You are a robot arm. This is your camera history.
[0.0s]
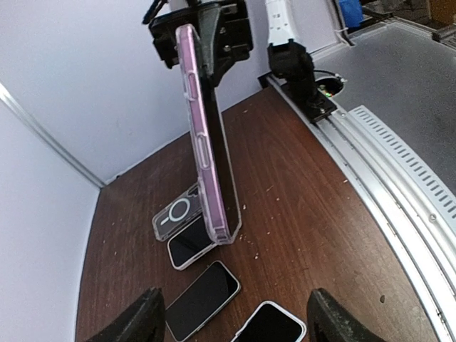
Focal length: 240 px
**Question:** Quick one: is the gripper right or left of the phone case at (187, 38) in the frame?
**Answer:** right

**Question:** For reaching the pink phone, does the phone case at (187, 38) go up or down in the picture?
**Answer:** down

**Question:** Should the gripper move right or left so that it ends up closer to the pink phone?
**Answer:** left

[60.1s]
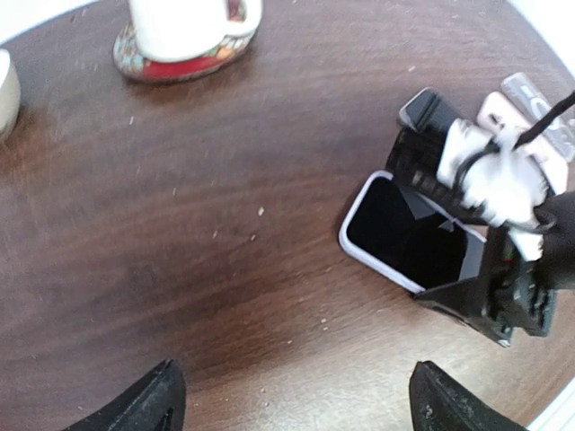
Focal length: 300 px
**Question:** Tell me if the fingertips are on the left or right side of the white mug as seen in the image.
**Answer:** right

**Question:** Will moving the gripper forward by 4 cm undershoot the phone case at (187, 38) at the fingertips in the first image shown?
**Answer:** yes

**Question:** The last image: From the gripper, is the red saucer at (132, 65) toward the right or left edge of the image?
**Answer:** left

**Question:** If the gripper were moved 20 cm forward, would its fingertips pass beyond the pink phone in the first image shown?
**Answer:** yes

